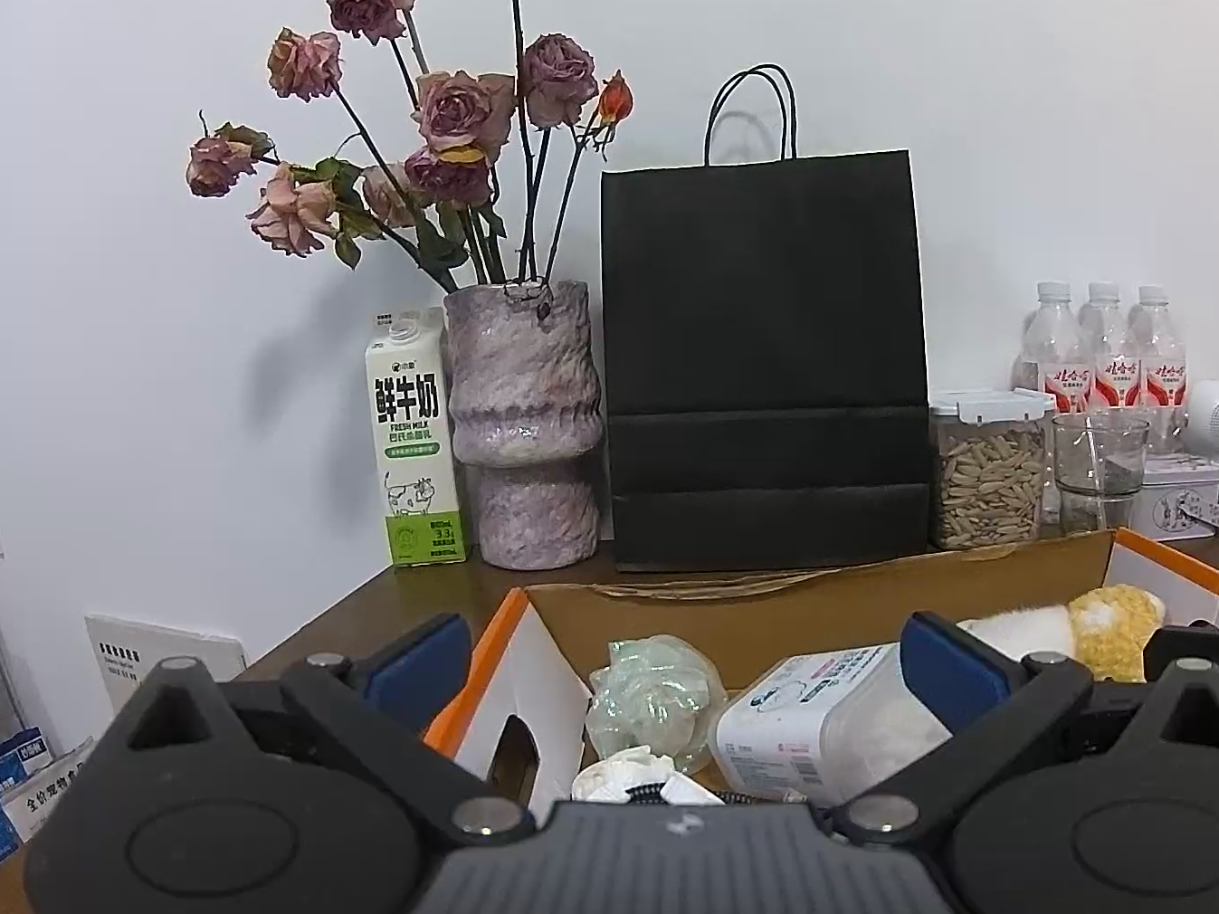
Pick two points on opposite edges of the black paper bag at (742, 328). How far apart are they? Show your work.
True size ≈ 25.0 cm
Endpoints: (605, 335), (921, 319)
Size in the image = √((921 - 605)² + (335 - 319)²) = 316 px
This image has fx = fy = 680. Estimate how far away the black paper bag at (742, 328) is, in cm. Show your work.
Depth = focal length · true size / size in the image = 680 · 25.0 / 316 = 53.8 cm
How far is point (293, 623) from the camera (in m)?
0.743
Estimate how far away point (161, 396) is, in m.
0.714
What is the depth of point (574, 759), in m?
0.273
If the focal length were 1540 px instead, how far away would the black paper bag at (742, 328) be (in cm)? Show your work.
Depth = focal length · true size / size in the image = 1540 · 25.0 / 316 = 121.8 cm
